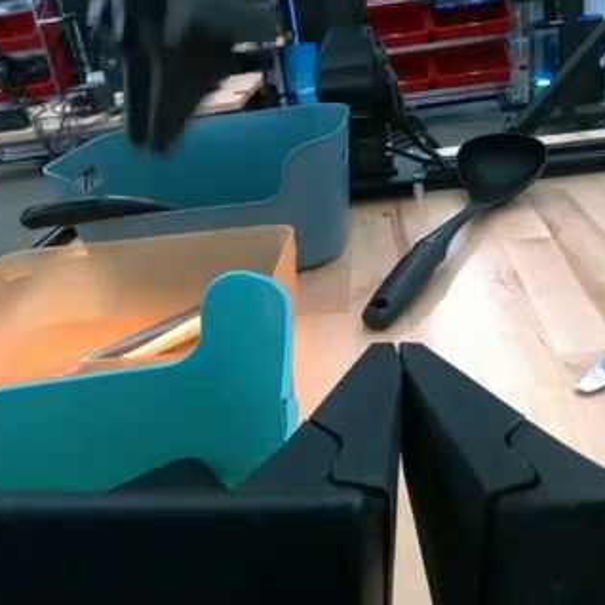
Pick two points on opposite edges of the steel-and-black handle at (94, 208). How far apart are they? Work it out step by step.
Physical size ≈ 10.2 cm
Edge pixels: (21, 221), (149, 200)
Apparent size = √((149 − 21)² + (221 − 200)²) = 130 px
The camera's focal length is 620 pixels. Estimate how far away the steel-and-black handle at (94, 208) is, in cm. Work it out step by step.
Distance from the camera = focal length × physical size / apparent size = 620 × 10.2 / 130 = 48.6 cm
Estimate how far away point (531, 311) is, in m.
0.450
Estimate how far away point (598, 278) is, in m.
0.481
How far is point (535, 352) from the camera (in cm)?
40.3
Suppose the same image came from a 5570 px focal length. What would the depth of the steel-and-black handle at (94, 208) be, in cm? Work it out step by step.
Distance from the camera = focal length × physical size / apparent size = 5570 × 10.2 / 130 = 437.0 cm
